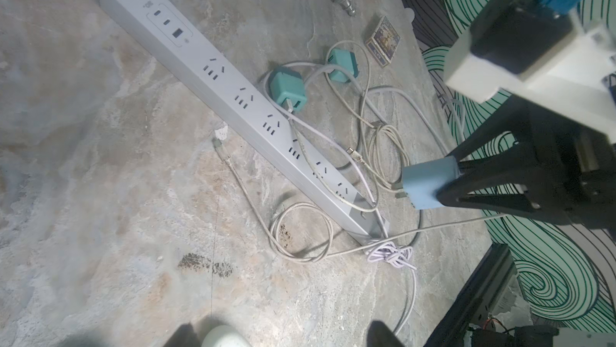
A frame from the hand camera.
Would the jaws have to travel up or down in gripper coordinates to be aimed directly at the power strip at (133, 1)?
up
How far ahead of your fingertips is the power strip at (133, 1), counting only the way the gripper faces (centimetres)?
24.7
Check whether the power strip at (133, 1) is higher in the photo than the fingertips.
yes
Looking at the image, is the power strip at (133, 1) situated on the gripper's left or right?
left
